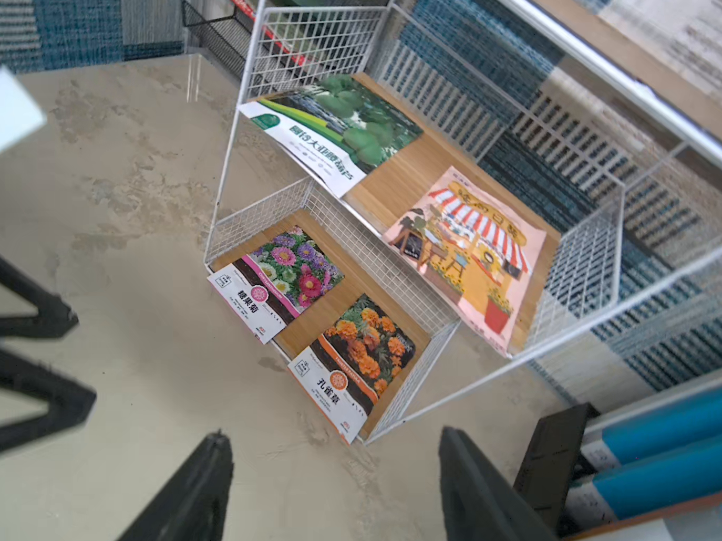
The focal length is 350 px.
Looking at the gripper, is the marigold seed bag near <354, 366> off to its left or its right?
Right

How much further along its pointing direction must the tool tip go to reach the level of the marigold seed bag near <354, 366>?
29.9 centimeters

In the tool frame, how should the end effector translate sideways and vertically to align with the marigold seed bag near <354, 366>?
2.3 centimeters right and 25.3 centimeters down

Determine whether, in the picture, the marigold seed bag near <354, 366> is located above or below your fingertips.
Above

